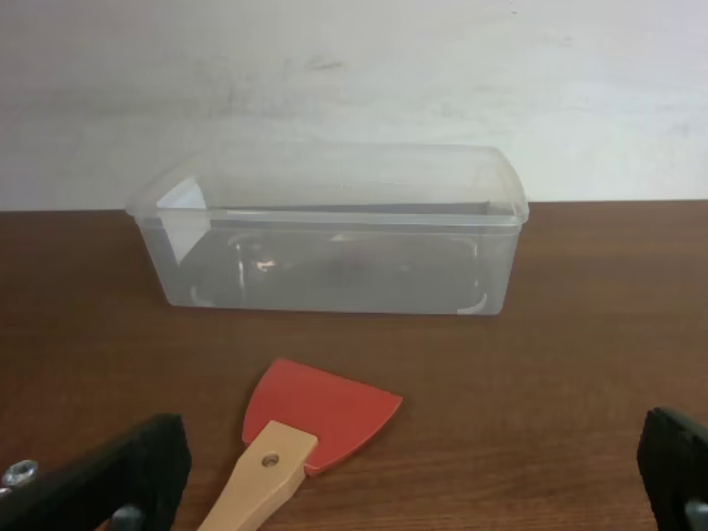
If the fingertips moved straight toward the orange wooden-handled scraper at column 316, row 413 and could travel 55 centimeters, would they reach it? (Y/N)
Y
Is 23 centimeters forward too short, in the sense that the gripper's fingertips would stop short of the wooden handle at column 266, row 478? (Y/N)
N
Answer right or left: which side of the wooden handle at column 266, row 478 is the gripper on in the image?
right
